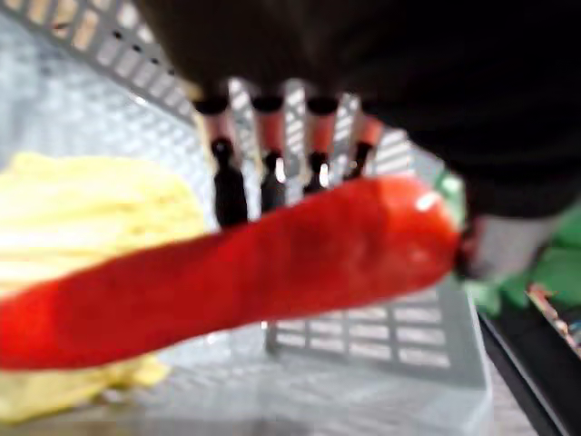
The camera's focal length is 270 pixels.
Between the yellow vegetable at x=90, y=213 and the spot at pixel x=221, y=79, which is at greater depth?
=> The yellow vegetable at x=90, y=213
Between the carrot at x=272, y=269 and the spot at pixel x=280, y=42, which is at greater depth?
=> The carrot at x=272, y=269
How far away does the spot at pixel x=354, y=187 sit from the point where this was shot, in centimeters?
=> About 9.6 cm
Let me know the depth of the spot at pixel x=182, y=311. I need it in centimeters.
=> About 9.9 cm
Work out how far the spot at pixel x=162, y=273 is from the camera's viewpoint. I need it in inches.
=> About 3.9 in
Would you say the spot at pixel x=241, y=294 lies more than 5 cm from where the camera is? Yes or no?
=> Yes
